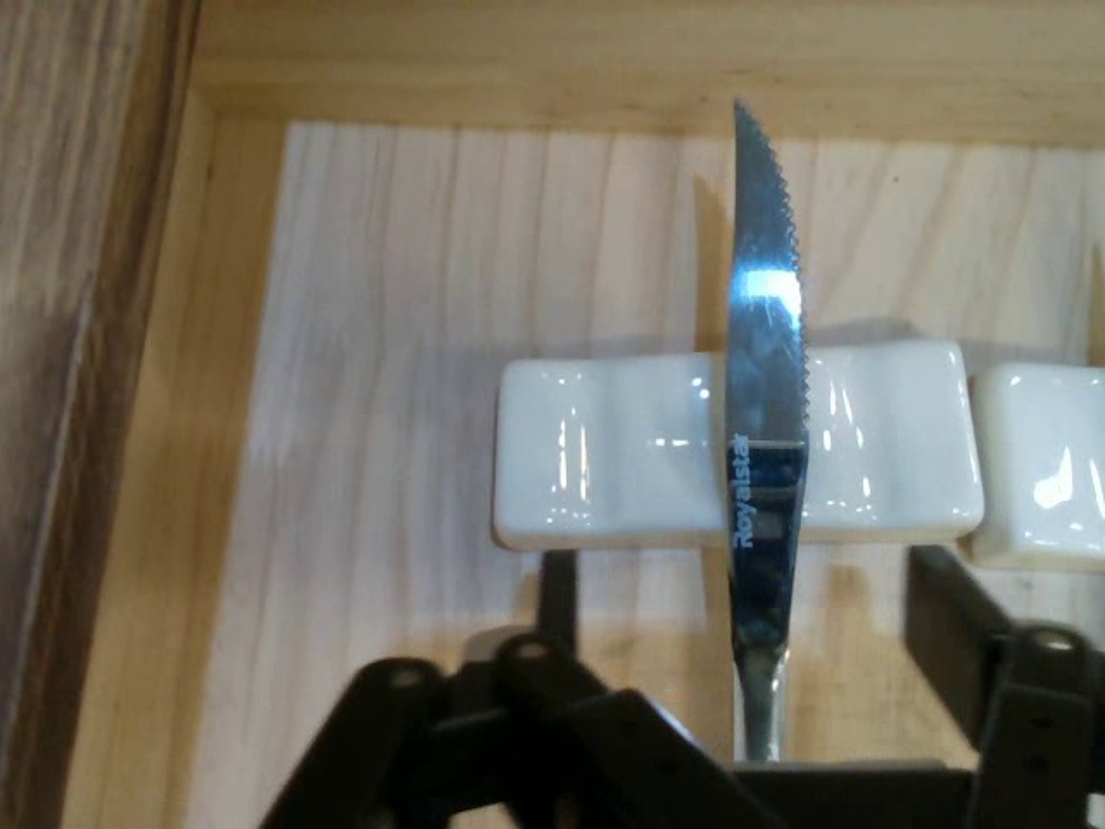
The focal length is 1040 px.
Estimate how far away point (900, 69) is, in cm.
23.2
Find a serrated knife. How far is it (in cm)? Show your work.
Location: (767, 330)
Edges: (727, 431), (807, 431)
Span in pixels = 807 - 727 = 80 px
Real span ≈ 1.7 cm
Distance = focal length * real span / span in pixels = 1040 * 1.7 / 80 = 22.1 cm
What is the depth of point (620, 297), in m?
0.267
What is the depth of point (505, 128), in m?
0.279
